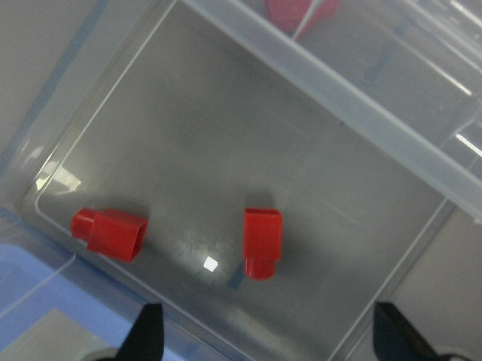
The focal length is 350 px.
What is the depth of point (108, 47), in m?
0.30
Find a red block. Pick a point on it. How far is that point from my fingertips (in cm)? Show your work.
Where the fingertips would meet: at (269, 306), depth ≈ 16.0 cm
Red block: at (263, 223), depth ≈ 28.7 cm
Ahead = object depth − fingertip depth = 28.7 − 16.0 = 12.7 cm
Right of the fingertips ≈ 0.4 cm
Down from the fingertips ≈ -2.2 cm
Straight-line distance = √(ahead² + right² + down²) = √(12.7² + 0.4² + (-2.2)²) = 12.9 cm
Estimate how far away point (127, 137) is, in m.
0.31
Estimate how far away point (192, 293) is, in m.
0.32
